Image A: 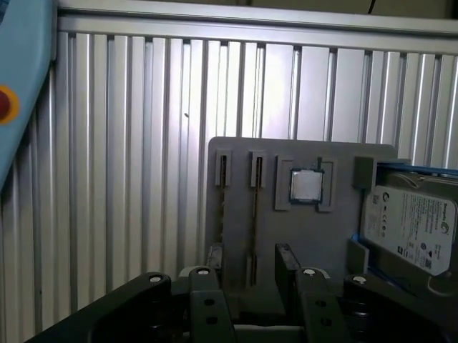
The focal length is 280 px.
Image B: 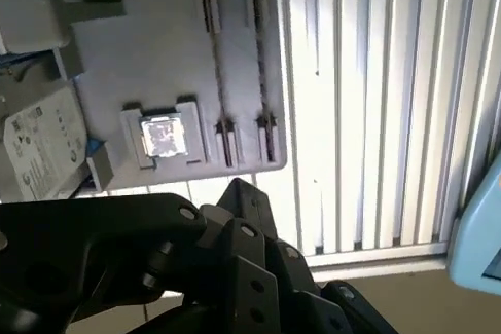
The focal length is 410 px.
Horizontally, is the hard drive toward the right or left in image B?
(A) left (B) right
(A) left

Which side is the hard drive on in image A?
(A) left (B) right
(B) right

